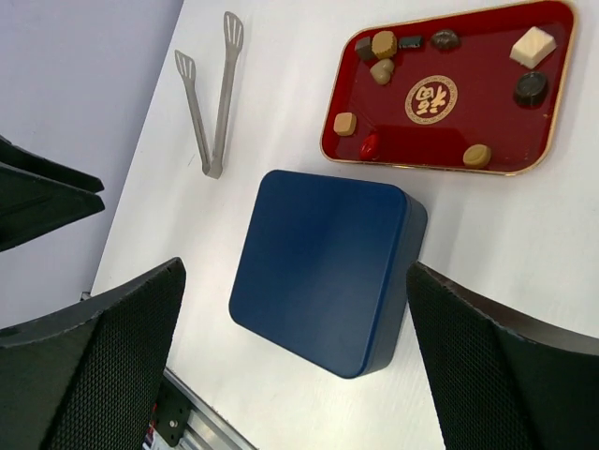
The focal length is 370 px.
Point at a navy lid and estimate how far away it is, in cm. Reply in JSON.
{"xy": [321, 246], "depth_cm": 37.0}
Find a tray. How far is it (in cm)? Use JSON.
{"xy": [477, 72], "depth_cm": 37.0}
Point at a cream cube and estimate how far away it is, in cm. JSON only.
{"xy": [531, 49], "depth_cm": 33.2}
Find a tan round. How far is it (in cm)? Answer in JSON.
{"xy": [477, 157], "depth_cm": 34.2}
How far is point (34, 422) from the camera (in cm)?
6.7
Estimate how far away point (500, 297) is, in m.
0.325
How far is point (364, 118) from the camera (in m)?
0.440
